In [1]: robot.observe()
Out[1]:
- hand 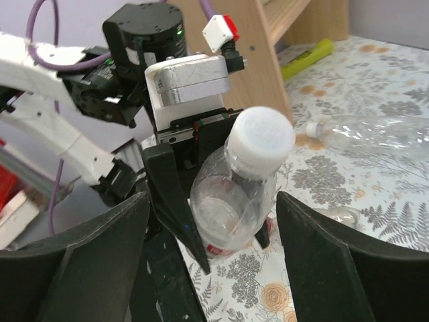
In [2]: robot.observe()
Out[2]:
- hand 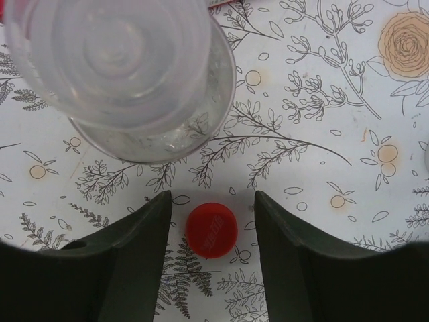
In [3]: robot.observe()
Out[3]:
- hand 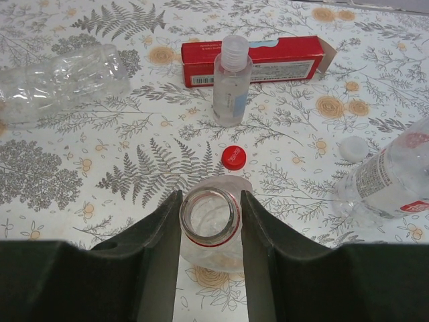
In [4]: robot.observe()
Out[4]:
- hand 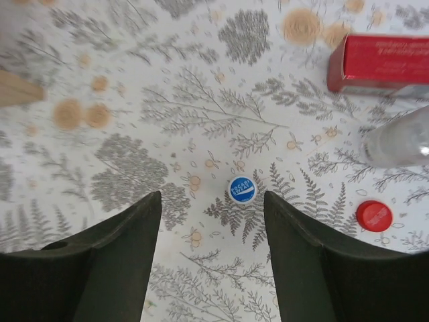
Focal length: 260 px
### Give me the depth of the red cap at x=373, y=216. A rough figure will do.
25 cm

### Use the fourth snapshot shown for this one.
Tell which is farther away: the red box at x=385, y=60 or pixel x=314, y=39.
pixel x=314, y=39

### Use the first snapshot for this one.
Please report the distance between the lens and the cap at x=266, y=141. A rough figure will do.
13 cm

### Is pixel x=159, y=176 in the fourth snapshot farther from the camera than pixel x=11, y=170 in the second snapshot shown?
yes

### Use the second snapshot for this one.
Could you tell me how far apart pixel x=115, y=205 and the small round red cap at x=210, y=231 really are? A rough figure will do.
6 cm

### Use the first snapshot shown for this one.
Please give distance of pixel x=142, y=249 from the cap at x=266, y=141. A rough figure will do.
49 cm

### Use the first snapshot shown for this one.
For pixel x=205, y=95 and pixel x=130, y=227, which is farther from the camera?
pixel x=205, y=95

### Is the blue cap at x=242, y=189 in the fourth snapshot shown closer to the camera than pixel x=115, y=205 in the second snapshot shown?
no

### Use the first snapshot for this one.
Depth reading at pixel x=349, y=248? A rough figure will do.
7 cm

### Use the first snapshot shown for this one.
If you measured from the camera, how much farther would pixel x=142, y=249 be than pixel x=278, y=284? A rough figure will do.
15 cm

